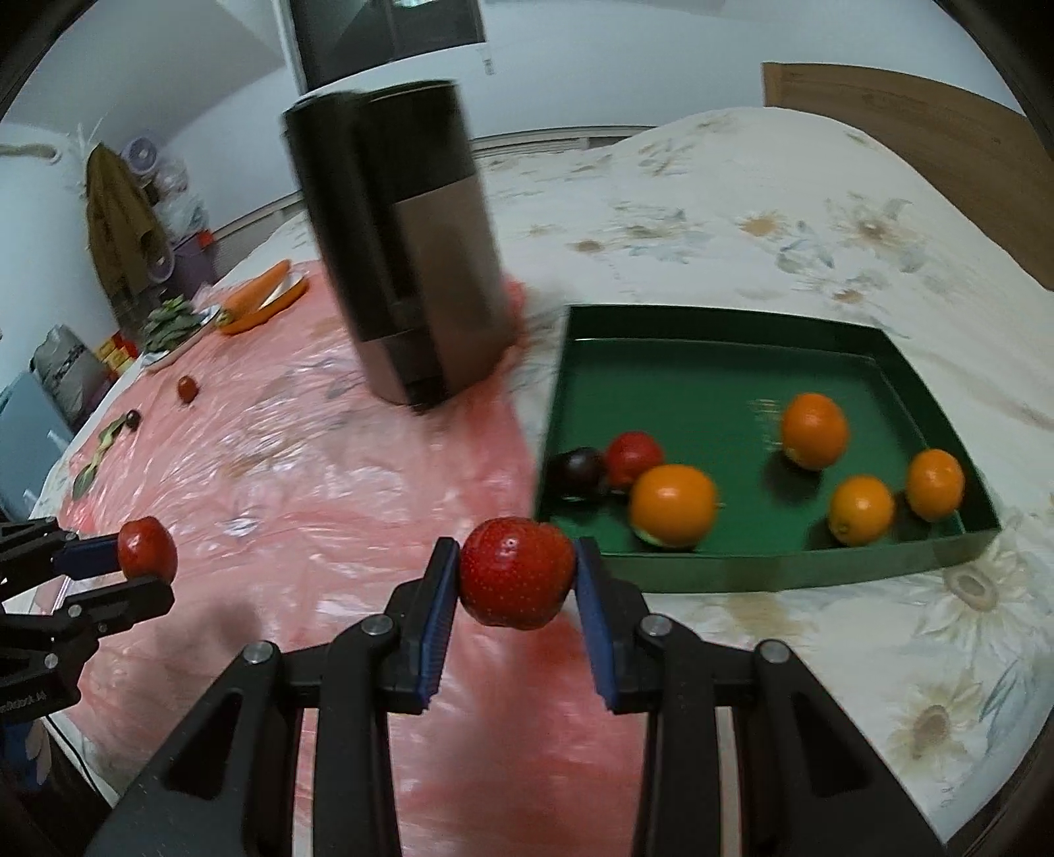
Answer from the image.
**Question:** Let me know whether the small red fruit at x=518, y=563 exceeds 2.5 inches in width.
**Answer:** No

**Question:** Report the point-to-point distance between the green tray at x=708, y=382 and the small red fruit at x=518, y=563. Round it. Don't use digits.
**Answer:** Nine inches

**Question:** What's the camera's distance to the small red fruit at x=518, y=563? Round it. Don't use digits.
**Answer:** Four inches

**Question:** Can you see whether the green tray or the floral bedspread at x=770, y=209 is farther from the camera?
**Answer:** The floral bedspread

